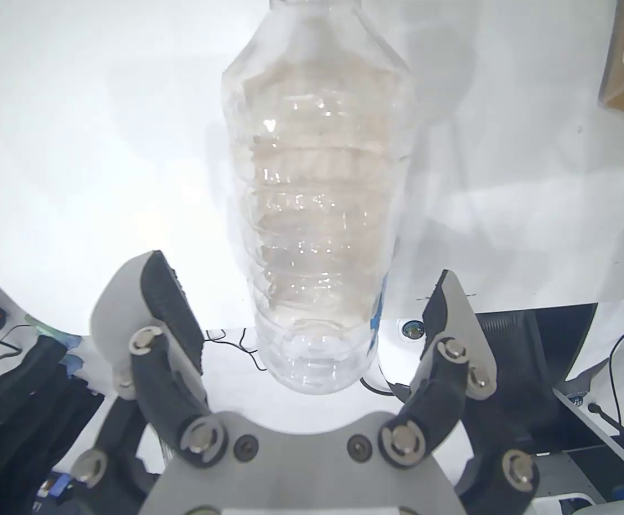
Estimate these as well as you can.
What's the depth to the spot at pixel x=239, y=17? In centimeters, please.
9.7 cm
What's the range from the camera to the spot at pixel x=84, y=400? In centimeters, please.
153.8 cm
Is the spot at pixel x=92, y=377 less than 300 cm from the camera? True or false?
true
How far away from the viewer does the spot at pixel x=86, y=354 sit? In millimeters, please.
1467 mm
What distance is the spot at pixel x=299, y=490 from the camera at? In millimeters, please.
51 mm
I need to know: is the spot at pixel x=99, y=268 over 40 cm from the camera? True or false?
false
